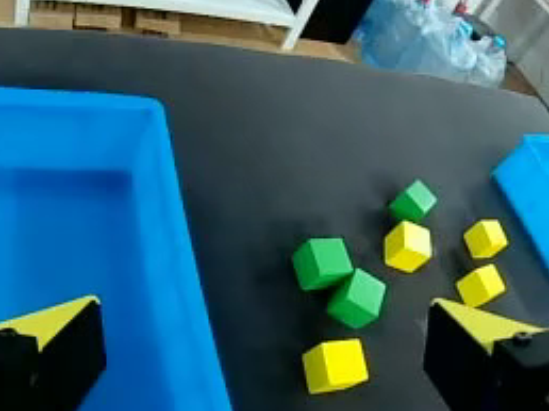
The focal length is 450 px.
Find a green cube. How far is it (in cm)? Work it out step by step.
Position in the image: (320, 260)
Edge pixels: (294, 270), (347, 255)
Span in pixels = sqrt((347 - 294)^2 + (270 - 255)^2) = 55 px
True span: about 4.1 cm
Depth = focal length * true span / span in pixels = 450 * 4.1 / 55 = 33.5 cm
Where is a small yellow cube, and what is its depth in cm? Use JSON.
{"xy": [486, 239], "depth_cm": 40.8}
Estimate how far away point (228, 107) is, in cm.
41.9
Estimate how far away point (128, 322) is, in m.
0.253
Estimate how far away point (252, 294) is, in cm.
30.2
